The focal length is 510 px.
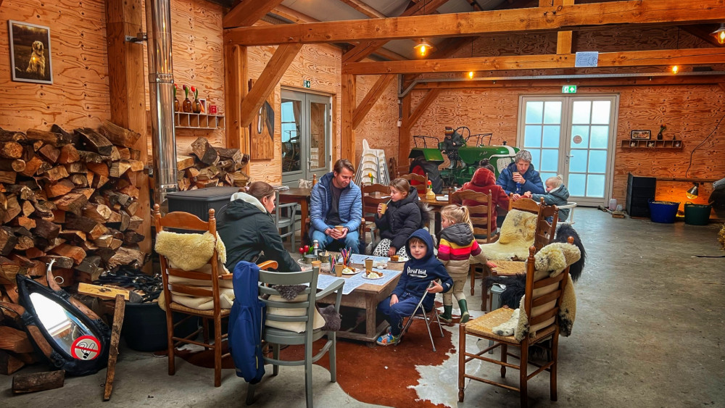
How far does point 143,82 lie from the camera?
4.51 metres

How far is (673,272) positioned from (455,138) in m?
5.20

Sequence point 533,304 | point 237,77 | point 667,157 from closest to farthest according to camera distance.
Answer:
point 533,304, point 237,77, point 667,157

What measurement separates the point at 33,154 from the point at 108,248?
87 centimetres

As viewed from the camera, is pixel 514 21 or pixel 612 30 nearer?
pixel 514 21

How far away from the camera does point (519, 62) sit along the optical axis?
26.2 ft

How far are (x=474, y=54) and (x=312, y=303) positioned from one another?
35.4 ft

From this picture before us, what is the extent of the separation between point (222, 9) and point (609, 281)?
533 cm

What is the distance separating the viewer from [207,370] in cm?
319

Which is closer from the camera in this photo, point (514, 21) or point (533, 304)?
point (533, 304)

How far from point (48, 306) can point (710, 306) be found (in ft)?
17.5

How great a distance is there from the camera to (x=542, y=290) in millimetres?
2641

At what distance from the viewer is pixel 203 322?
3348mm

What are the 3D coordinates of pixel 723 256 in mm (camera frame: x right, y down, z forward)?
(4770, 689, 6727)

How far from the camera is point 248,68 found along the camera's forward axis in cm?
655

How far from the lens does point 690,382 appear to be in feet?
10.4

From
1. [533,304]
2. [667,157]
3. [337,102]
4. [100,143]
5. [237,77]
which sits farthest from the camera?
[667,157]

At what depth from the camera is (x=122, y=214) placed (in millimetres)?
4141

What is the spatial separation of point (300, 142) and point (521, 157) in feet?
11.6

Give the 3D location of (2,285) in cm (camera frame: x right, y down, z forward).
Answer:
(-233, 53, 329)

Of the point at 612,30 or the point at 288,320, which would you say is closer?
the point at 288,320

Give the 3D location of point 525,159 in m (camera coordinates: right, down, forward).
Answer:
(1.87, -0.51, 5.86)

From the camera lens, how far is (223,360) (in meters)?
3.32
